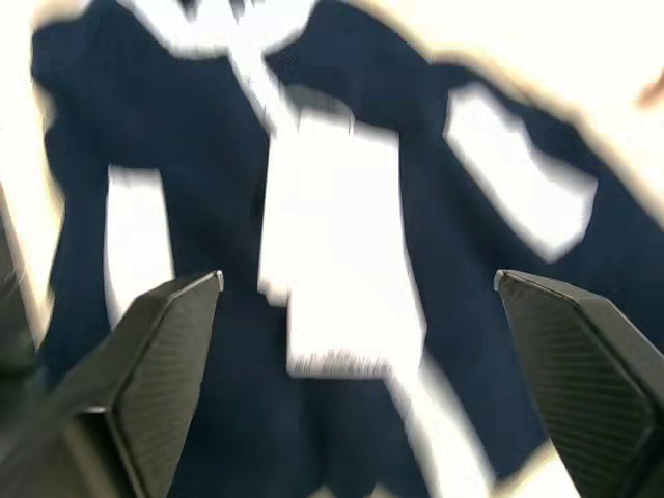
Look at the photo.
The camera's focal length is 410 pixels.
Input: From where the camera is, is the surface at [162, 55] the more distant one compared to the surface at [579, 387]? Return a boolean.
Output: True
Input: Is the surface at [72, 85] less than 52 centimeters from the camera? Return a boolean.
Output: True
Input: From the camera, how far is the surface at [550, 385]? I need it in centimetres. Answer in a sentence.
Output: Looking through the camera, the surface at [550, 385] is about 7.9 centimeters away.
Input: Now find how far the surface at [579, 387] is from the surface at [520, 242]. I need it in centimetres. Answer in a sentence.
Output: The surface at [579, 387] lies at a distance from the surface at [520, 242] of about 19.5 centimeters.
Input: The surface at [520, 242] is less than 11 centimeters from camera, true? Return a boolean.
Output: False
Input: How far away from the viewer does the surface at [439, 65] sit? I need it in centimetres. Answer in a sentence.
Output: The z-distance from the camera to the surface at [439, 65] is 31.4 centimeters.
